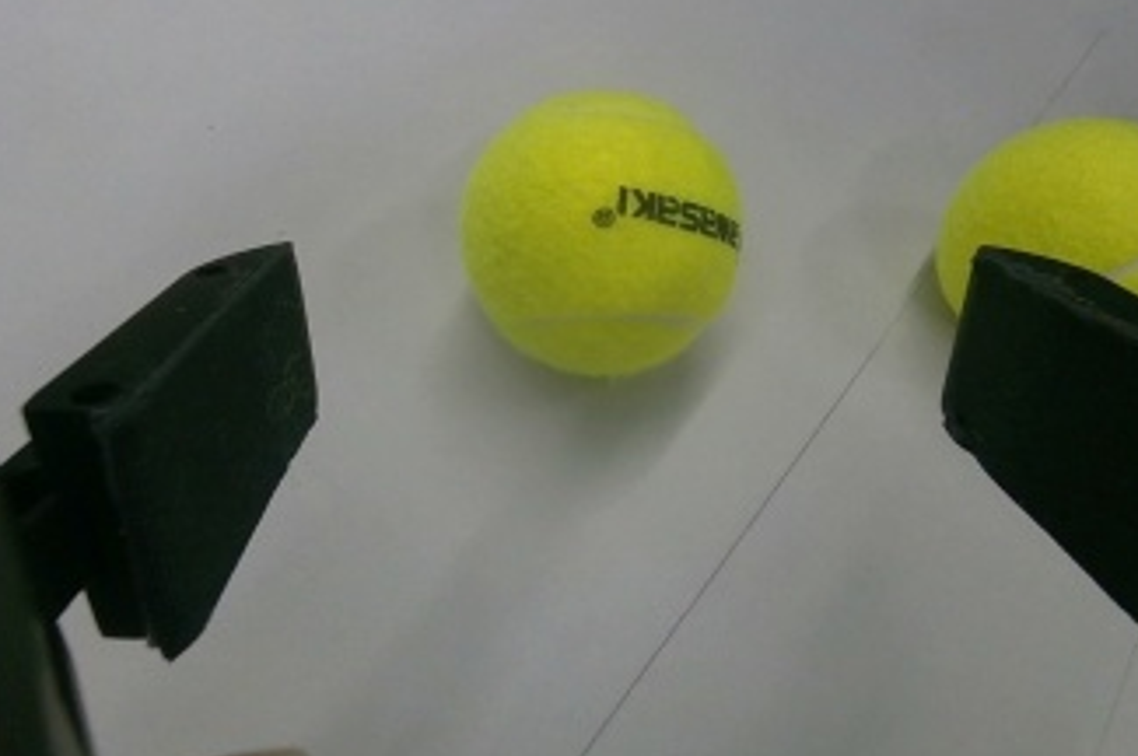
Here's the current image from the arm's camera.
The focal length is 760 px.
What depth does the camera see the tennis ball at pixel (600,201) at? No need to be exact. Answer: Approximately 15 centimeters.
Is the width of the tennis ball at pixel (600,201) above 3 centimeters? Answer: Yep.
